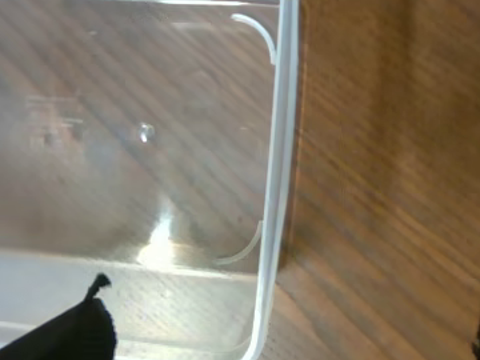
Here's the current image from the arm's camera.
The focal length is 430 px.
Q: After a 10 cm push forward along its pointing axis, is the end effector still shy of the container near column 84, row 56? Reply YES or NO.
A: YES.
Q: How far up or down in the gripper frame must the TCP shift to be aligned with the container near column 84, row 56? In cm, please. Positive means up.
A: 2.8
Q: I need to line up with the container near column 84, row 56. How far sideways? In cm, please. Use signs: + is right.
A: -12.9
